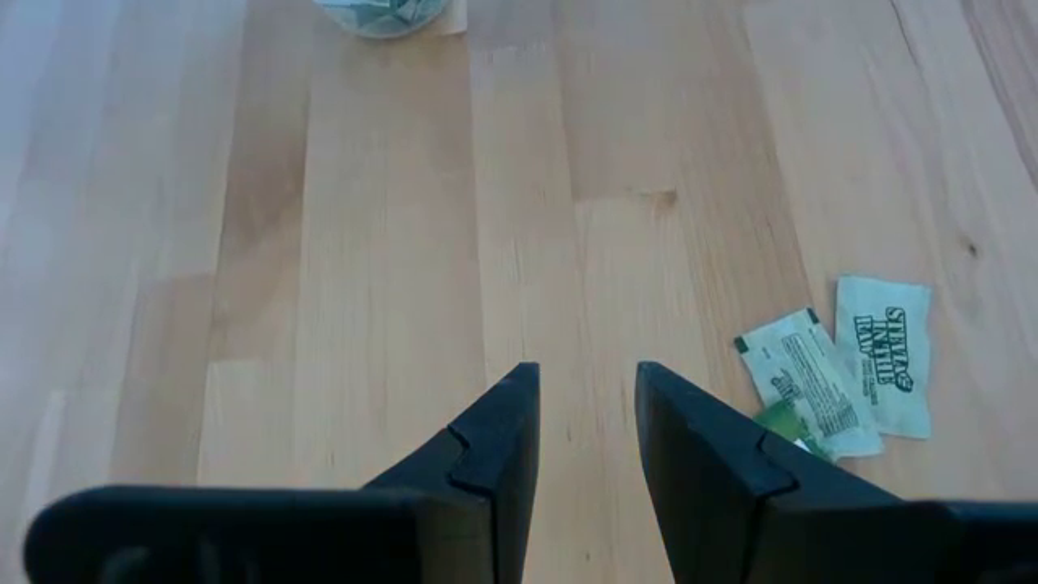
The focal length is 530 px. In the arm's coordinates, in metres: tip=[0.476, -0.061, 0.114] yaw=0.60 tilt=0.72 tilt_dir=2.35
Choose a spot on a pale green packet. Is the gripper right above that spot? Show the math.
Pale green packet: at (798, 372)
Spot straight below the gripper: (590, 439)
Offset right in the image ≈ 0.083 m
Offset up in the image ≈ 0.023 m
Image right, in the arm's axes = (cos(yaw), sin(yaw)) = (cos(0.60), sin(0.60)) = (0.825, 0.565)
Image up, in the arm's axes = (-sin(yaw), cos(yaw)) = (-0.565, 0.825)
Move = offset right · image right + offset up · image up = 0.083 · (0.825, 0.565) + 0.023 · (-0.565, 0.825) = (0.055, 0.066) m
Goal = tip + move = (0.476, -0.061) + (0.055, 0.066) = (0.531, 0.005) m
Length of the move = √(0.055² + 0.066²) = 0.086 m
Lined up (within 0.02 m)? 0.086 ≥ 0.02, so no
